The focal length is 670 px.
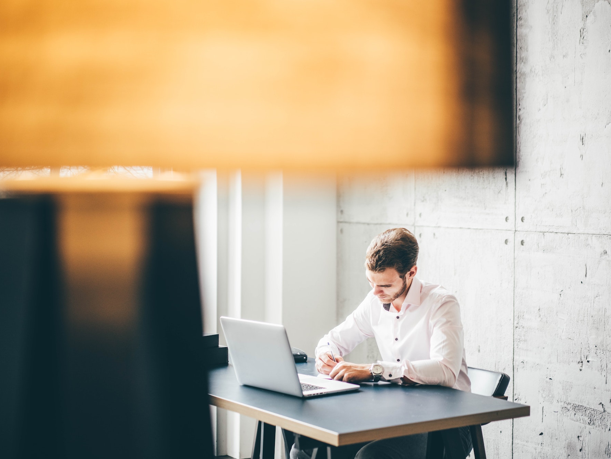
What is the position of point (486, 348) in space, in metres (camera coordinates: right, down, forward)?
(1.13, 0.74, 4.18)

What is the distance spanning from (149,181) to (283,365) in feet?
7.88

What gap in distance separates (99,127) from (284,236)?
16.1ft

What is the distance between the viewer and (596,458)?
138 inches

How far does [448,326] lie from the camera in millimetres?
3052

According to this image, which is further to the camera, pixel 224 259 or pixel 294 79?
pixel 224 259

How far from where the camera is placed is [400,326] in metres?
3.29

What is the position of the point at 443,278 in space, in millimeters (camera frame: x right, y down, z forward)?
(935, 331, 4515)

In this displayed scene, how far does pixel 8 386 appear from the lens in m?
0.35

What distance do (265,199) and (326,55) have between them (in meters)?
0.16

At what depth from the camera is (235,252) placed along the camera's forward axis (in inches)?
201

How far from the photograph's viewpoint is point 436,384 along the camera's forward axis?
9.44ft

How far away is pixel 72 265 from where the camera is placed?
332 mm

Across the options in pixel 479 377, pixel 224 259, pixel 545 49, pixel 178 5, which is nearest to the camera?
pixel 178 5

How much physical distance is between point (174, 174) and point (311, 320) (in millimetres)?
5082

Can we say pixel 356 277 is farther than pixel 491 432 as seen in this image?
Yes

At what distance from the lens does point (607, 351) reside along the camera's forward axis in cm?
342

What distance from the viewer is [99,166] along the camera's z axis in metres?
0.26

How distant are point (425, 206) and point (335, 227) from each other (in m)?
1.04

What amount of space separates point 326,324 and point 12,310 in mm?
5102

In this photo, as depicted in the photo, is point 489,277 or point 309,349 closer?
point 489,277

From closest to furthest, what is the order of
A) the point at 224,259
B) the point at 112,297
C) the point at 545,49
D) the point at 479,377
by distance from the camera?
the point at 112,297
the point at 479,377
the point at 545,49
the point at 224,259

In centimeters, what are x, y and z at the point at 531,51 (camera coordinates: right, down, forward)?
(126, -99, 370)
